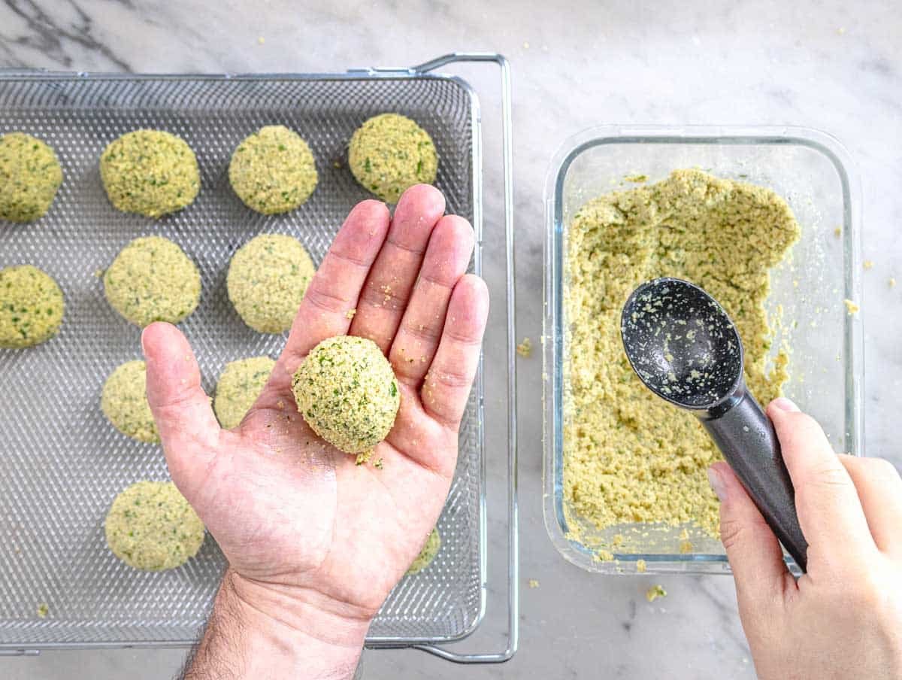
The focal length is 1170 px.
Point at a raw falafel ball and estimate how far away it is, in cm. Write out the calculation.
Pixel: (347, 393)
Endpoints: (326, 338), (369, 450)
Span in pixels = √((369 - 326)² + (450 - 338)²) = 120 px
Physical span ≈ 5.0 cm
Depth = focal length · physical span / span in pixels = 1170 · 5.0 / 120 = 48.8 cm
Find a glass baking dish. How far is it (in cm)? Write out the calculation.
Pixel: (792, 300)
Endpoints: (630, 571), (770, 130)
Span in pixels = √((770 - 630)² + (571 - 130)²) = 463 px
Physical span ≈ 22.3 cm
Depth = focal length · physical span / span in pixels = 1170 · 22.3 / 463 = 56.4 cm
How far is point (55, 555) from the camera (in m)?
0.605
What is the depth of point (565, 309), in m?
0.560
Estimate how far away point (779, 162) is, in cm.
56.7
